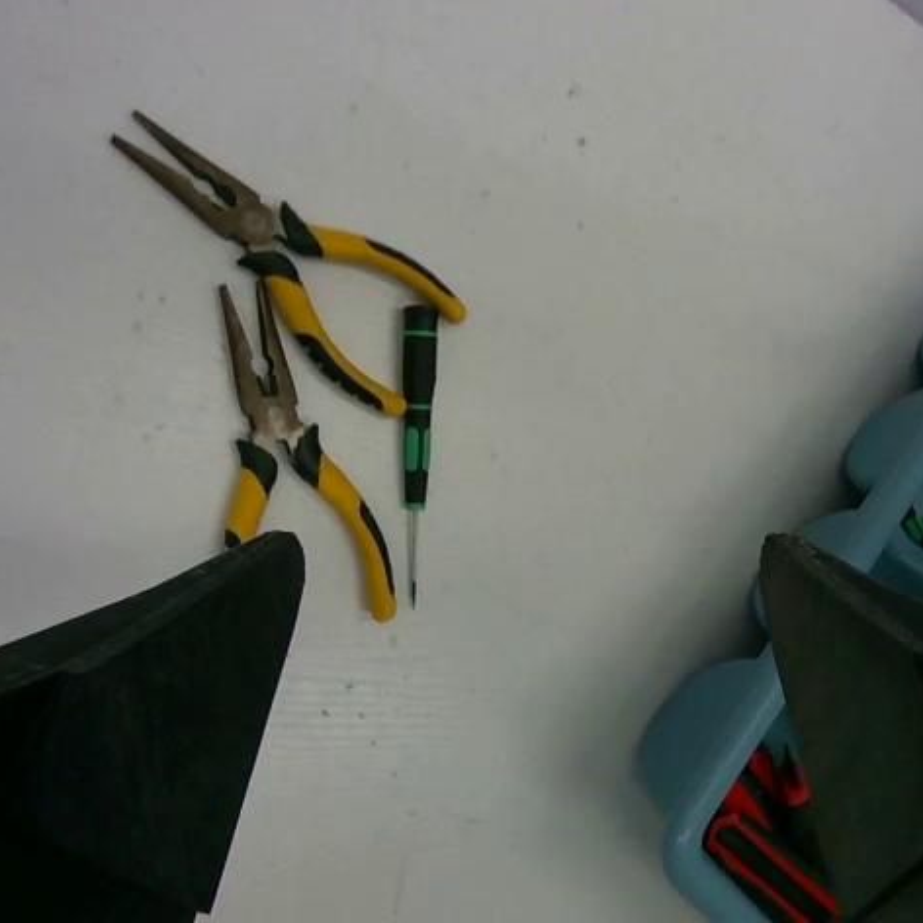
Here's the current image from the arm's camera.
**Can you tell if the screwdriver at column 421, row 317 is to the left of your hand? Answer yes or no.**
Yes.

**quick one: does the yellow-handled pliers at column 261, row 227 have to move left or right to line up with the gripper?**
Right.

